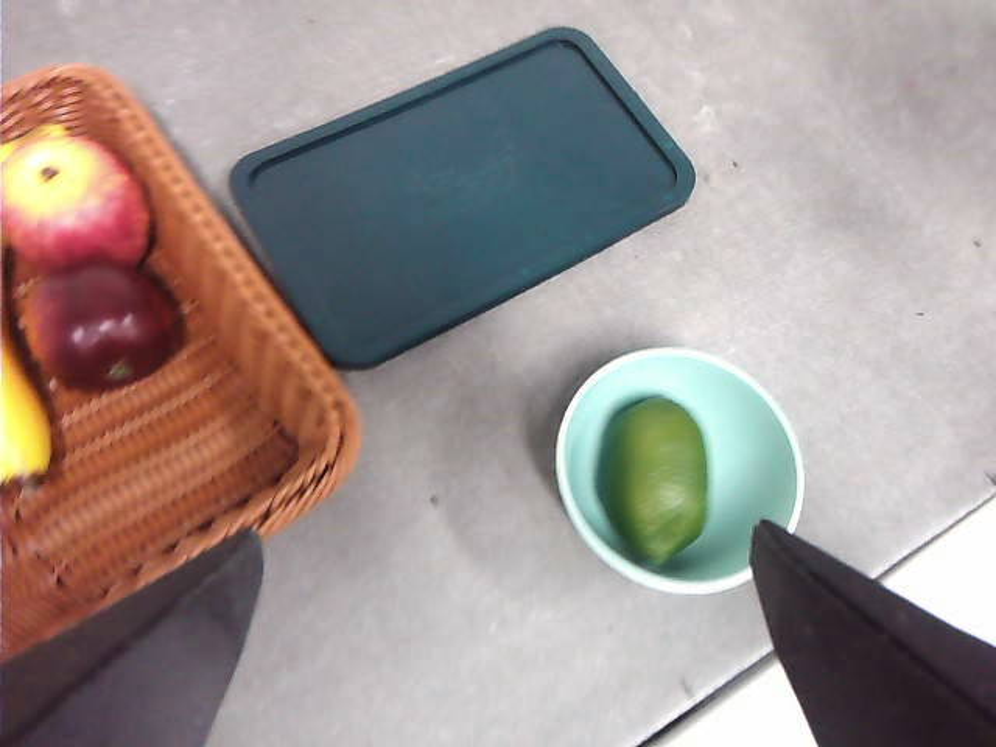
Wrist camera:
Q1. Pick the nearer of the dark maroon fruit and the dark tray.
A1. The dark maroon fruit

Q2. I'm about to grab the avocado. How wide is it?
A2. 5.1 cm

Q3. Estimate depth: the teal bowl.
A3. 35.9 cm

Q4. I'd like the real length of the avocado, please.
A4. 8.4 cm

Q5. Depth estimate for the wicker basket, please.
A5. 35.6 cm

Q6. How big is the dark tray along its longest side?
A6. 26.7 cm

